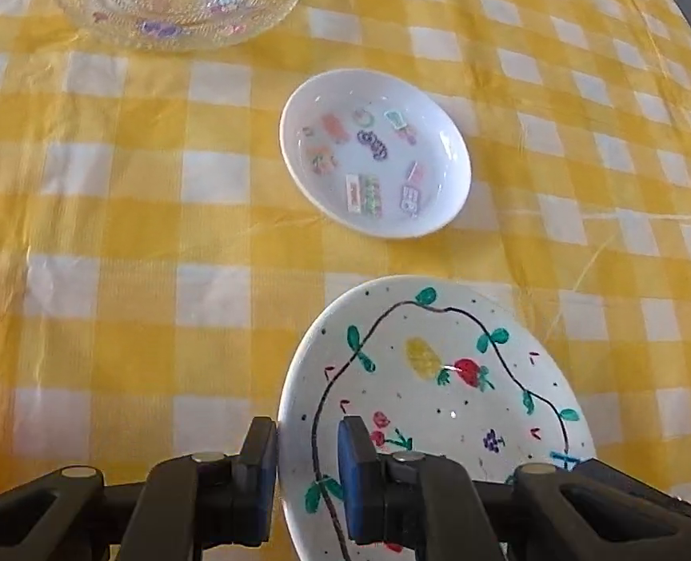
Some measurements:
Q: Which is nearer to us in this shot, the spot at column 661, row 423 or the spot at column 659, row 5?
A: spot at column 661, row 423
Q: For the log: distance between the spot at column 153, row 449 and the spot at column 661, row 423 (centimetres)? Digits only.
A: 26.8
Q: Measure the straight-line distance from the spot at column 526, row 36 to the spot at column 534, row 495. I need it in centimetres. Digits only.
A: 37.9
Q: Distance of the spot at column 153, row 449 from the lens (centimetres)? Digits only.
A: 21.5
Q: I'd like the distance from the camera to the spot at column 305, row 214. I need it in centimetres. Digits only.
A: 27.5
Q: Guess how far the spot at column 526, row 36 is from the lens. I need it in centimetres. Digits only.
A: 38.9
